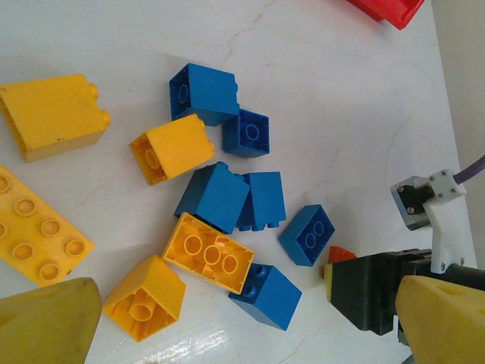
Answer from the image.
Operator: If this photo were printed on thin paper and held up to a light, would the blue lego near (268, 297) look to the right or left of the yellow brick near (53, 115) when seen from the back?
Robot: left
Operator: Does the blue lego near (268, 297) fail to be farther from the camera than the yellow brick near (53, 115)?
Robot: no
Operator: Which side of the yellow brick near (53, 115) is its far side from the gripper, right or left, as the camera sees it?
Robot: left
Operator: First claim: the blue lego near (268, 297) is not nearer the camera than the yellow brick near (53, 115). Second claim: the yellow brick near (53, 115) is not nearer the camera than the blue lego near (268, 297). Which is accurate, the second claim or the first claim?
Robot: the first claim
